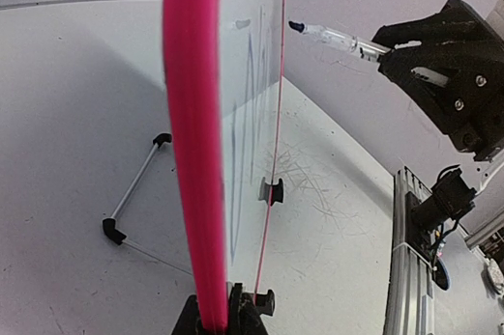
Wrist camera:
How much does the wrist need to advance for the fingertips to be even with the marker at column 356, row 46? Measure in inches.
The forward distance from the fingertips along the gripper's axis to the marker at column 356, row 46 is 3.4 in.
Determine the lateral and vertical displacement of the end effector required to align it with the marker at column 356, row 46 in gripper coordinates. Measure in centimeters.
To center the marker at column 356, row 46 on the tool axis, the gripper moves 6.3 cm to the right and 6.4 cm up.
